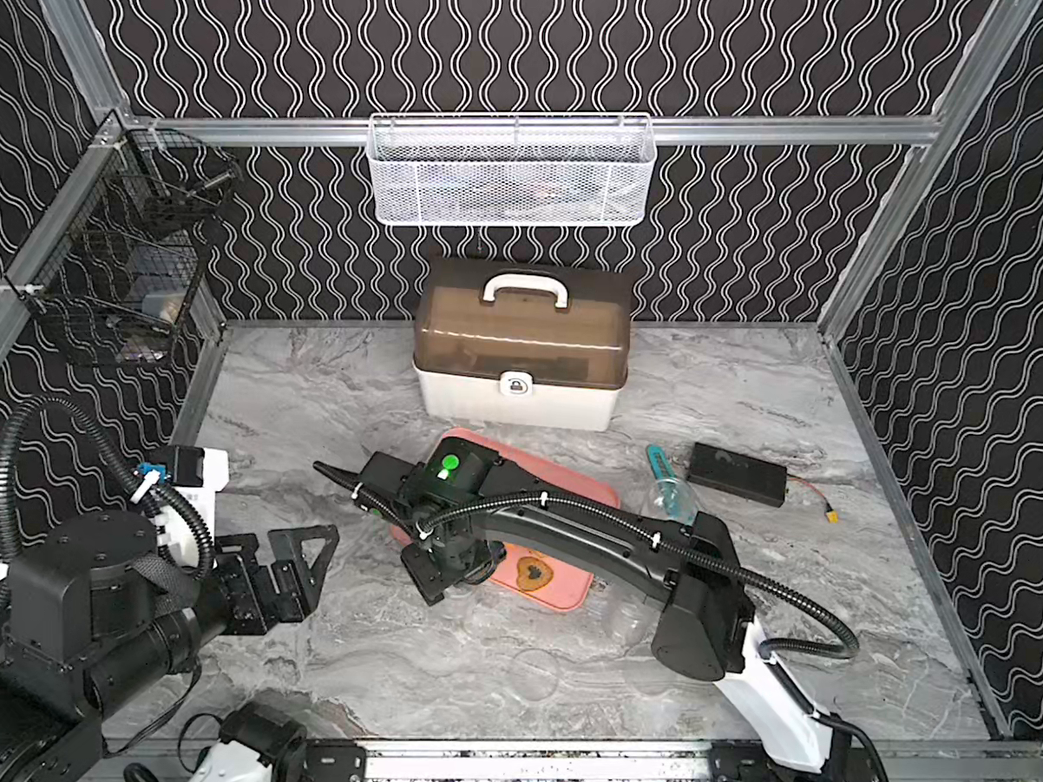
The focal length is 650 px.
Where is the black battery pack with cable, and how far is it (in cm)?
(754, 478), 100.2 cm
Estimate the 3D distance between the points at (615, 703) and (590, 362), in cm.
48.8
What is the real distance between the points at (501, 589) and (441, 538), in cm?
36.9
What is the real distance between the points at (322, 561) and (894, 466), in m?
1.00
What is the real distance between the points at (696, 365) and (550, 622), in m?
0.55
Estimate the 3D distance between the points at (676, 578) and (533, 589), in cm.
42.4
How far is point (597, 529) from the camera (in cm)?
53.3
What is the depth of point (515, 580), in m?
0.91
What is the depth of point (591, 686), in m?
0.83
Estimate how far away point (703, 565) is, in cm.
56.5
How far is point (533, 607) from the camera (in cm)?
88.7
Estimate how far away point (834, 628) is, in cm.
44.0
